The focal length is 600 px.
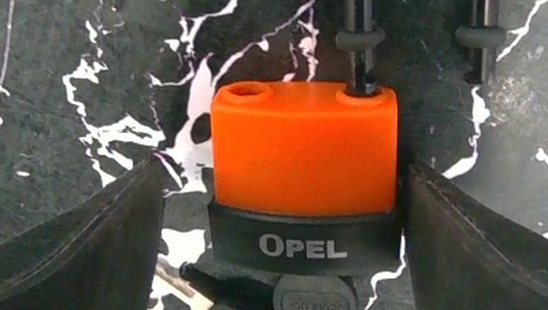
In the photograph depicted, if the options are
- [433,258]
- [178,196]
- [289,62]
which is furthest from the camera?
[178,196]

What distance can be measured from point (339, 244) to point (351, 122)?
29 mm

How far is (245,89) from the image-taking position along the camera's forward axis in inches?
5.50

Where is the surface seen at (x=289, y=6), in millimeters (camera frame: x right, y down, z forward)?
(4, -34, 134)

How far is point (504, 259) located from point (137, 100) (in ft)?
0.329

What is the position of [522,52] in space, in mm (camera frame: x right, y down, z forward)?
(56, -23, 131)

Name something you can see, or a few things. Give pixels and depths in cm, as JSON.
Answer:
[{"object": "key", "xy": [289, 301], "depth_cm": 16.4}]

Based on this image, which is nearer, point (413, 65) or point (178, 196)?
point (413, 65)

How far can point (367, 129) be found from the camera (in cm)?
12.6

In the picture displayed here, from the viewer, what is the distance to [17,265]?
0.086 meters

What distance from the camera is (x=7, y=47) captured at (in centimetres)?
15.1

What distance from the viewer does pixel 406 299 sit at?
0.575 feet

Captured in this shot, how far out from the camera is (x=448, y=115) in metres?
0.142

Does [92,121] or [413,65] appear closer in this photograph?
[413,65]

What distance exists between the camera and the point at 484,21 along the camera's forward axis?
0.406 ft

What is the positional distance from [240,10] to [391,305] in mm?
97

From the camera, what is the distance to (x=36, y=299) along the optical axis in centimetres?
7.8

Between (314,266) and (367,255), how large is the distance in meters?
0.013
